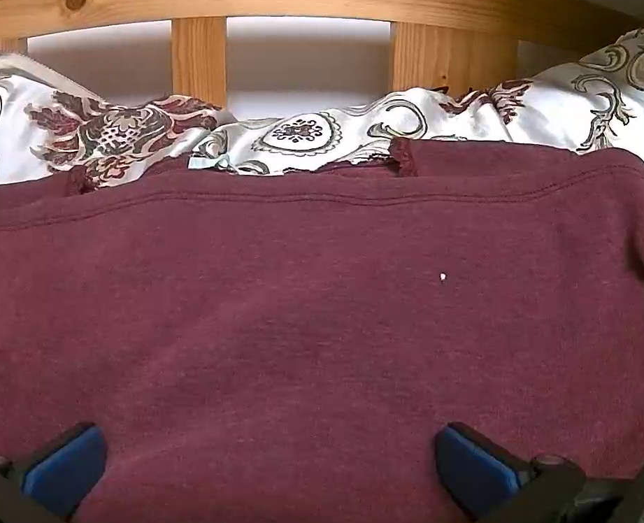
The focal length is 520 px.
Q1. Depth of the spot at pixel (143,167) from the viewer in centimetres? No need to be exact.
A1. 33 cm

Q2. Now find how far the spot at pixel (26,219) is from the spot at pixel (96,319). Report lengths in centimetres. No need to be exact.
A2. 10 cm

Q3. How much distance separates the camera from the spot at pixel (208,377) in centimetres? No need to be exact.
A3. 16 cm

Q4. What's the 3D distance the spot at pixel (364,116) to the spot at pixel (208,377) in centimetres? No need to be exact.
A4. 28 cm

